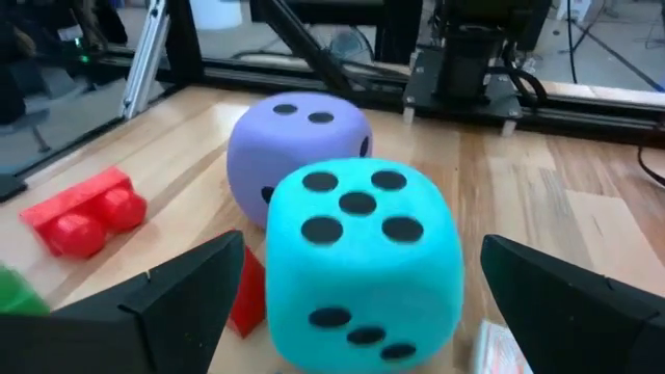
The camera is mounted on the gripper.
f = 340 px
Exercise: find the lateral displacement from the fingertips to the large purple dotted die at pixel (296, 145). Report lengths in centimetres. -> left 3.2cm
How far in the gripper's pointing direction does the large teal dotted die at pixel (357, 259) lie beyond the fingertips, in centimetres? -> 1.2cm
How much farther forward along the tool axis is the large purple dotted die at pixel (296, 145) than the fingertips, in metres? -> 0.102m
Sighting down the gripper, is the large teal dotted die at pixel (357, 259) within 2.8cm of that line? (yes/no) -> yes
